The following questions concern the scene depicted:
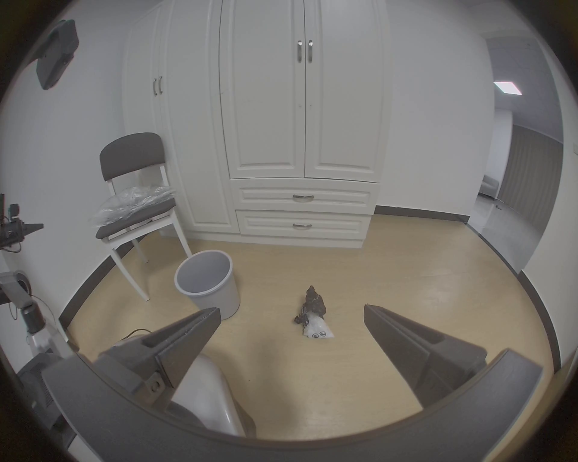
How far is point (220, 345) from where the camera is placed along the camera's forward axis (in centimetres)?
49.5

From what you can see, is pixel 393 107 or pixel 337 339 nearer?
pixel 337 339

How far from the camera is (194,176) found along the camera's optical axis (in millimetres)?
797

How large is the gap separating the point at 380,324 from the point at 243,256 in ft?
3.07

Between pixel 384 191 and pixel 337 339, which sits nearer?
pixel 337 339

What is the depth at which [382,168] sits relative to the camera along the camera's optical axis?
2.218ft

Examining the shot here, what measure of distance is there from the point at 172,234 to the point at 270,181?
938mm

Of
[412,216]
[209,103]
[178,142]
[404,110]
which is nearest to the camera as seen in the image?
[209,103]

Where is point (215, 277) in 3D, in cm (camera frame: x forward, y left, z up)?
(67.0, 34.1, -21.2)

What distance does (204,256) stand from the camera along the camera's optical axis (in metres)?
0.61

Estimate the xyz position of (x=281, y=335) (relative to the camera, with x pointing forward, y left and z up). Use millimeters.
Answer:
(543, 26, -409)

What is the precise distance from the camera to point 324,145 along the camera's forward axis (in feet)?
2.17

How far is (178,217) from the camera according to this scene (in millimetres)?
976

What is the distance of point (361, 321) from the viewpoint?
0.57 metres

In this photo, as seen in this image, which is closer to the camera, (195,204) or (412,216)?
(195,204)

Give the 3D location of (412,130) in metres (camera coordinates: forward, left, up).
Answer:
(0.947, -1.042, 0.847)

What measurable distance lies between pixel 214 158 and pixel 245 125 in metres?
0.24

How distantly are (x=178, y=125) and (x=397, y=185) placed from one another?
67.87 inches

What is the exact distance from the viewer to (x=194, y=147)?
70.1 centimetres

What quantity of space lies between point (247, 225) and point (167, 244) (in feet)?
2.32

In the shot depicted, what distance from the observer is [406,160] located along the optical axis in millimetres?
1097

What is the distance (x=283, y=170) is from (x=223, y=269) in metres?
0.55

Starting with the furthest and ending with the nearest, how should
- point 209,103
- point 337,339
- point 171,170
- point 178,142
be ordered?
1. point 171,170
2. point 178,142
3. point 209,103
4. point 337,339
